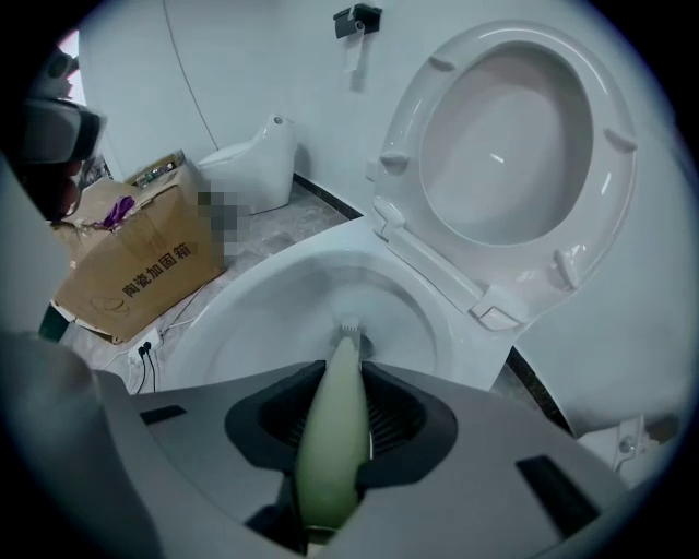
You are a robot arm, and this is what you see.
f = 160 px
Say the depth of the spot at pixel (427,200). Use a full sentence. The spot at pixel (427,200) has a depth from the camera of 8.2 in.
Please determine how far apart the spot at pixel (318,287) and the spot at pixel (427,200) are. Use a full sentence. The distance of the spot at pixel (318,287) from the spot at pixel (427,200) is about 9.6 in.
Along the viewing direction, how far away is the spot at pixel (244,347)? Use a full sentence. The distance from the camera to the spot at pixel (244,347) comes out to 9.2 in.
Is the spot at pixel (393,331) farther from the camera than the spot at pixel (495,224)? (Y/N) Y
